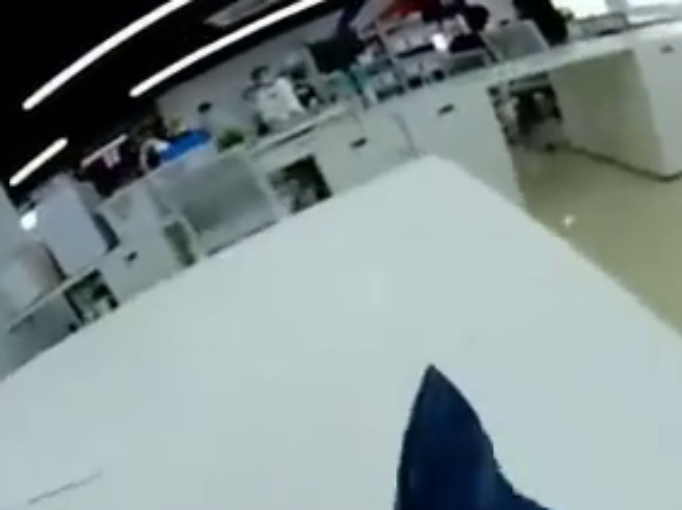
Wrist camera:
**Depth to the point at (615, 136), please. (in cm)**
257.4 cm

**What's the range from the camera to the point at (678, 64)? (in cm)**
207.3 cm

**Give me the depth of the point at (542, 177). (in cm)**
285.4 cm

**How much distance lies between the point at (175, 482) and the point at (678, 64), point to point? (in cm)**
276.2 cm

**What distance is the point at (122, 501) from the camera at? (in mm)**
343 mm

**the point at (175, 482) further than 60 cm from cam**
nope

